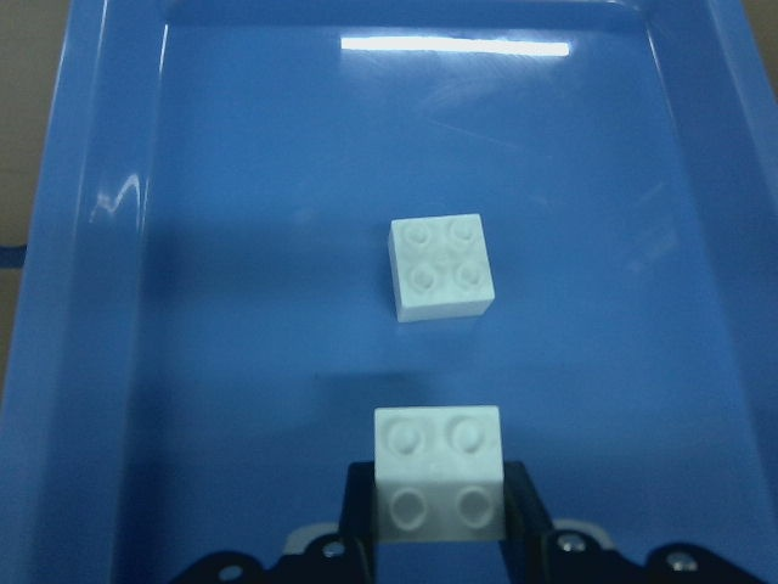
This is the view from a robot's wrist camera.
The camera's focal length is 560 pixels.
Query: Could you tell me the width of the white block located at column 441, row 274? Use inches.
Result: 1.3
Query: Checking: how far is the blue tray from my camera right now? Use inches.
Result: 7.7
